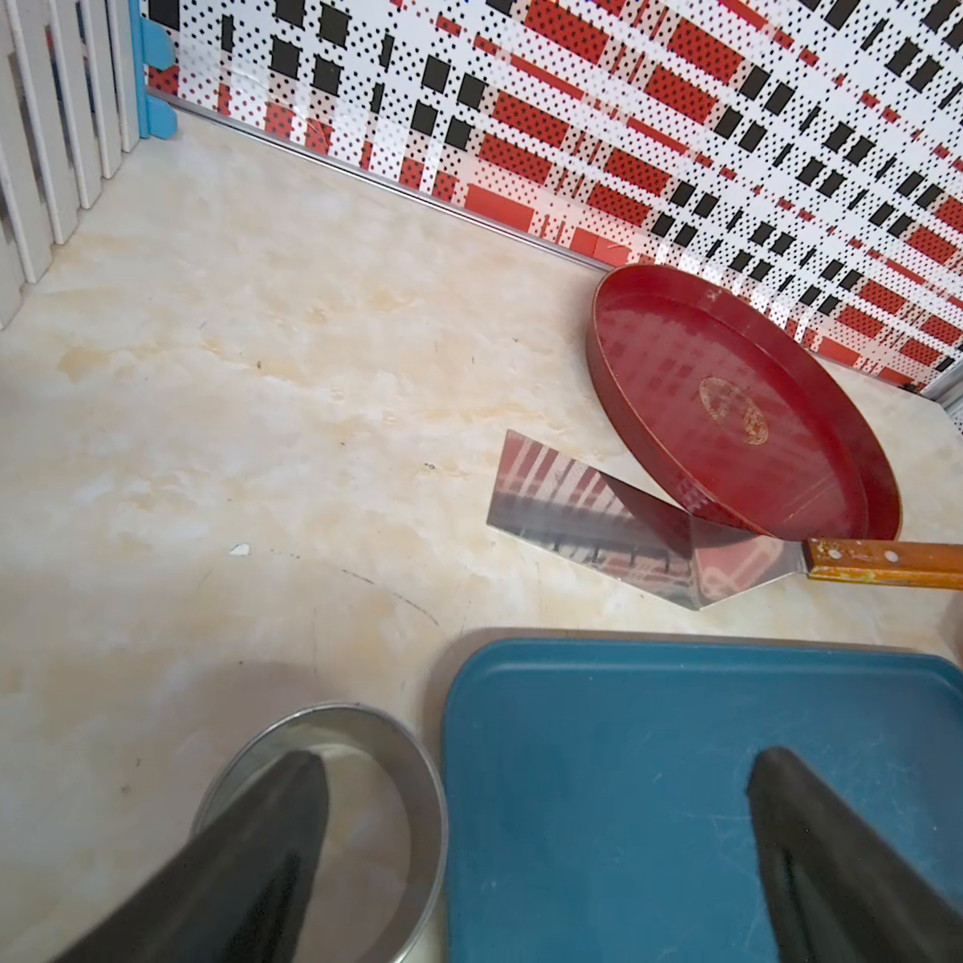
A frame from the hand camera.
Please report the distance between the fingertips and the spatula handle @ column 847, row 559. Roughly is fine. 279mm
